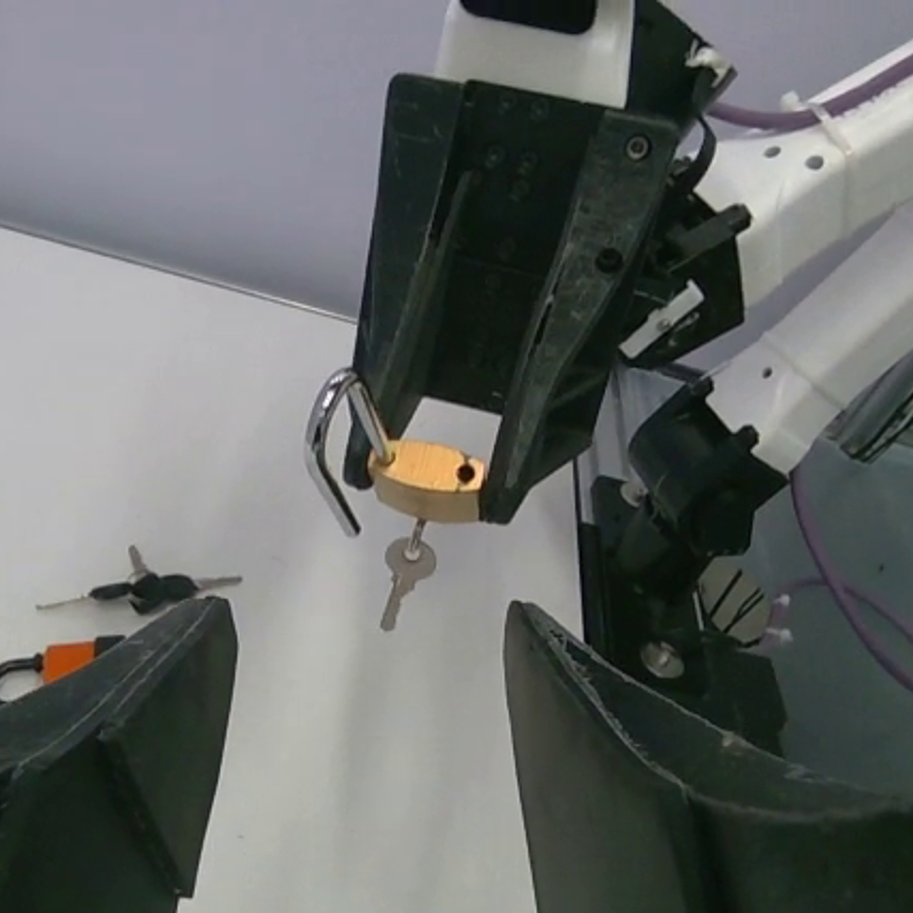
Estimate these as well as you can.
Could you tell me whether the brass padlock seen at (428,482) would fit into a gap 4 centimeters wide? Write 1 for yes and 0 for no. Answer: 1
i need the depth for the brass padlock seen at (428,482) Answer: Approximately 0.21 meters.
